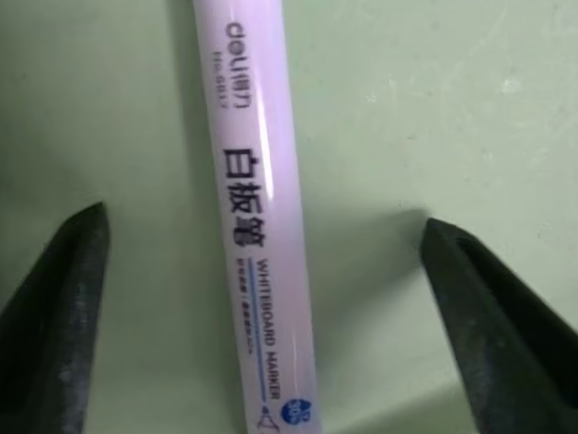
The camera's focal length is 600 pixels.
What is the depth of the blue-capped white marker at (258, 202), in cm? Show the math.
Physical size ≈ 1.4 cm
Endpoints: (221, 207), (300, 198)
Apparent size = √((300 − 221)² + (207 − 198)²) = 80 px
Depth = focal length × physical size ÷ apparent size = 600 × 1.4 ÷ 80 = 10.5 cm
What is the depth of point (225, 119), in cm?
9.7
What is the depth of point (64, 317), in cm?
9.0
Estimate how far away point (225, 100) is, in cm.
9.5
